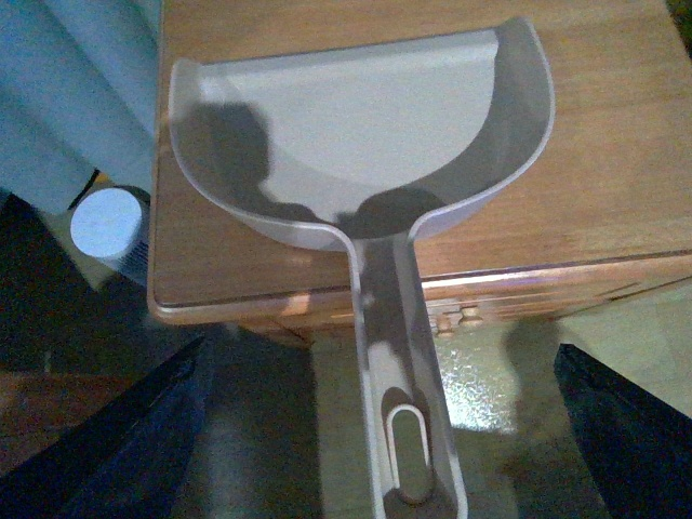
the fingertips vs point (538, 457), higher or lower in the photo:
higher
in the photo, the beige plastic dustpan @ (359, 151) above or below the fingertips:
above
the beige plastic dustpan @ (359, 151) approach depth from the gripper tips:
8 in
